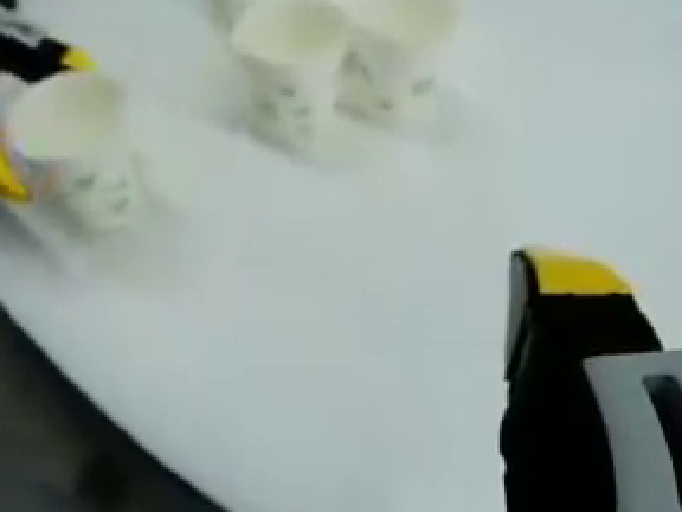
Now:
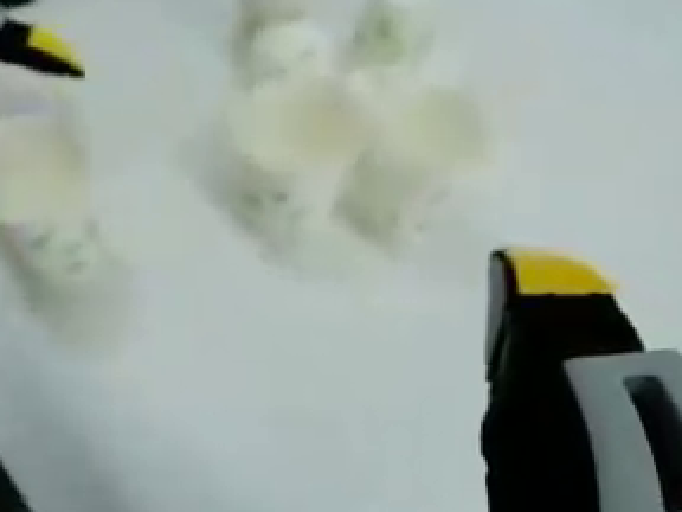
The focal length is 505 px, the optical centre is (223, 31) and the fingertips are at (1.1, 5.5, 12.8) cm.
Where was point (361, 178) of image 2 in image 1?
[351, 80]
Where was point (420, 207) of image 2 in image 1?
[408, 93]
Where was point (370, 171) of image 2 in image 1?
[358, 71]
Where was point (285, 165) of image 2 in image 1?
[286, 56]
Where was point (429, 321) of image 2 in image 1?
[439, 184]
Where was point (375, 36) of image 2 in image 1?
out of view
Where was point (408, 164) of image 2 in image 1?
[390, 44]
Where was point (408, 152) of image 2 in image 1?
[387, 34]
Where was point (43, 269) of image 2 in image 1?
[94, 205]
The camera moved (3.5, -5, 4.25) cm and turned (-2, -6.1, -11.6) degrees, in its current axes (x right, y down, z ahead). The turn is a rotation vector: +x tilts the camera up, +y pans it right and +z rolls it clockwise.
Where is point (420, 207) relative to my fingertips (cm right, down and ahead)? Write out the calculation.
Same point in image 1: (408, 93)
Lens distortion: too large to triangulate
Depth ≈ 25.9 cm
Right of the camera ≈ 11.2 cm
Down from the camera ≈ 10.0 cm
Offset = (right, down, depth) - fingertips = (11.2, 10.0, 25.9) - (1.1, 5.5, 12.8) = (10.1, 4.5, 13.1) cm
Would closing now pinch that exact spot? no
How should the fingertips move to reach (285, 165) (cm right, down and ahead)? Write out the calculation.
Same point in image 1: (286, 56)
Lens distortion: small
With the camera's turn undone = (286, 56) rotated by (2, 6.1, 11.6) degrees = (336, 57)
Disparity in y = 57 - 165 = -108 px
Pixels from centre = 57 - 31 = 26 px
Depth = (focal length · move down - pixels from centre · move ahead) / disparity = (505 · (-5) - 26 · 4.25) / (-108) = (-2525 - 110.5) / (-108) = -2635.5 / (-108) = 24.4 cm
Right of the camera ≈ 3.1 cm
Down from the camera ≈ 6.6 cm
Offset = (right, down, depth) - fingertips = (3.1, 6.6, 24.4) - (1.1, 5.5, 12.8) = (2.0, 1.1, 11.6) cm
Would closing now pinch that exact spot? no
